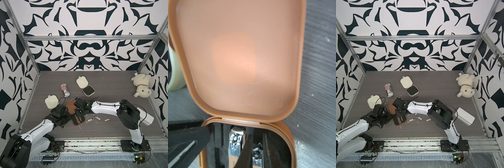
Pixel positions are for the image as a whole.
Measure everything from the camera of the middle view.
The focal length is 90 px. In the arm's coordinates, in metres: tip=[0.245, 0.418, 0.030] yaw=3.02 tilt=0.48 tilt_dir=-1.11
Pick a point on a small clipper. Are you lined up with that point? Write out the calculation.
Small clipper: at (257, 155)
Spot straight below the gripper: (262, 138)
Error right in the picture ~ -0.003 m
Error up in the picture ~ -0.015 m
Picture right, in the arm's axes = (cos(yaw), sin(yaw)) = (cos(3.02), sin(3.02)) = (-0.993, 0.121)
Picture up, in the arm's axes = (-sin(yaw), cos(yaw)) = (-0.121, -0.993)
Move = error right * picture right + error up * picture up = -0.003 * (-0.993, 0.121) + (-0.015) * (-0.121, -0.993) = (0.005, 0.015) m
Target = tip + move = (0.245, 0.418) + (0.005, 0.015) = (0.250, 0.433) m
Length of the move = sqrt(0.005**2 + 0.015**2) = 0.016 m
Lined up (within 0.02 m)? 0.016 < 0.02, so yes
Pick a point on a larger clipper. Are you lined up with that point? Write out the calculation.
Larger clipper: at (236, 140)
Spot straight below the gripper: (262, 138)
Error right in the picture ~ -0.025 m
Error up in the picture ~ -0.003 m
Picture right, in the arm's axes = (cos(yaw), sin(yaw)) = (cos(3.02), sin(3.02)) = (-0.993, 0.121)
Picture up, in the arm's axes = (-sin(yaw), cos(yaw)) = (-0.121, -0.993)
Move = error right * picture right + error up * picture up = -0.025 * (-0.993, 0.121) + (-0.003) * (-0.121, -0.993) = (0.025, 0.000) m
Target = tip + move = (0.245, 0.418) + (0.025, 0.000) = (0.270, 0.418) m
Length of the move = sqrt(0.025**2 + 0.000**2) = 0.025 m
Lined up (within 0.02 m)? 0.025 >= 0.02, so no
